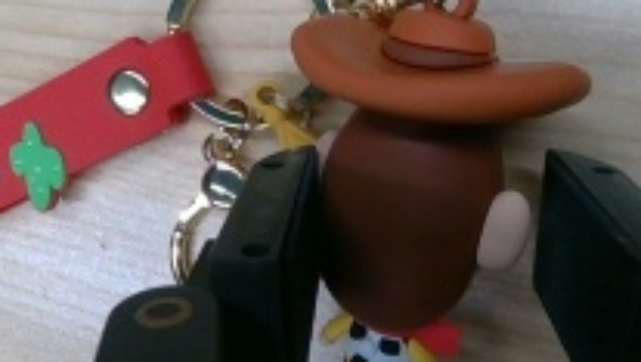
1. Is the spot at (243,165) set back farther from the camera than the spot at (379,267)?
yep
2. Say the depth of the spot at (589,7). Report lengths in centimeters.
10.6 cm
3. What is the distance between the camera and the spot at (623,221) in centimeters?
7.2 cm
